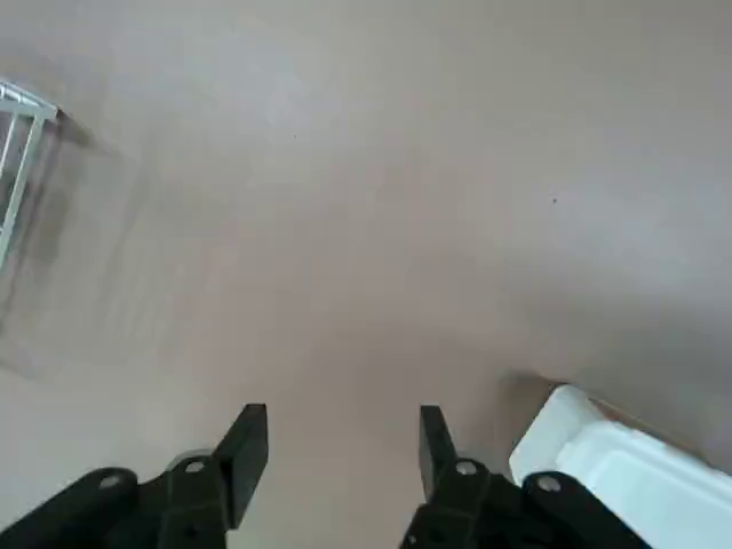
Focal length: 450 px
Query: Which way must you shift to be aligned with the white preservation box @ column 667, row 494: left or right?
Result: Right
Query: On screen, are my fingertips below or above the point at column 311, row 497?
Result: Above
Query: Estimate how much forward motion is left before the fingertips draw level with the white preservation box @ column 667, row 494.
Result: 24.8 centimetres
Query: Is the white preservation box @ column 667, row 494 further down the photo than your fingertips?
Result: Yes
